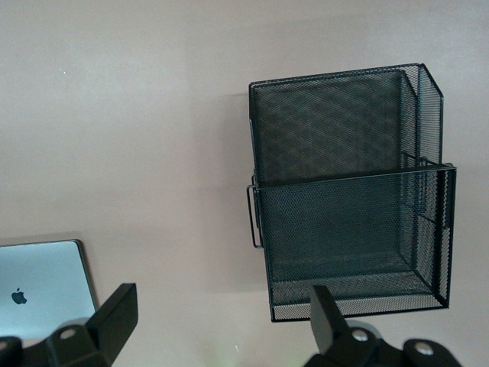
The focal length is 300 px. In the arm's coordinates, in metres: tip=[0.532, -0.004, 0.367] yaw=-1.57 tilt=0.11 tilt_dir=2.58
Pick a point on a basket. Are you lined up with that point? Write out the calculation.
Basket: at (352, 190)
Where the gripper would land: (250, 177)
Error right in the picture ≈ 0.180 m
Error up in the picture ≈ -0.028 m
Picture right, in the arm's axes = (cos(yaw), sin(yaw)) = (cos(-1.57), sin(-1.57)) = (0.001, -1.000)
Picture up, in the arm's axes = (-sin(yaw), cos(yaw)) = (1.000, 0.001)
Move = error right × picture right + error up × picture up = 0.180 × (0.001, -1.000) + (-0.028) × (1.000, 0.001) = (-0.028, -0.180) m
Goal = tip + move = (0.532, -0.004) + (-0.028, -0.180) = (0.504, -0.184) m
Distance to move = √((-0.028)² + (-0.180)²) = 0.182 m
Lined up (within 0.02 m)? 0.182 ≥ 0.02, so no
